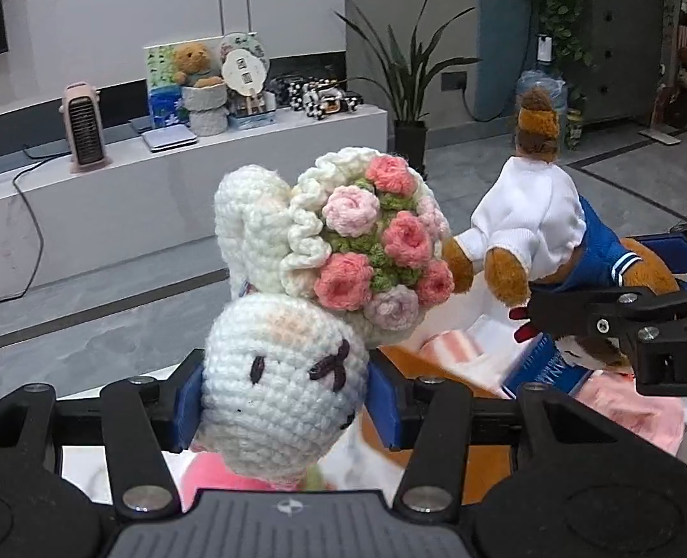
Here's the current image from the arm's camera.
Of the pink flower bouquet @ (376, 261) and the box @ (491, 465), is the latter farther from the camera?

Yep

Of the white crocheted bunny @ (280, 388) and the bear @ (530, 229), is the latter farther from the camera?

Yep

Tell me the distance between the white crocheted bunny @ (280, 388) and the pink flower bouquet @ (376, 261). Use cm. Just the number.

4.5

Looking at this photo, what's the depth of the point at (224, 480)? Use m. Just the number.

0.270

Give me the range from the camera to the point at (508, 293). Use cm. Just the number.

15.0

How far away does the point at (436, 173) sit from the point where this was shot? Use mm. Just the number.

1939

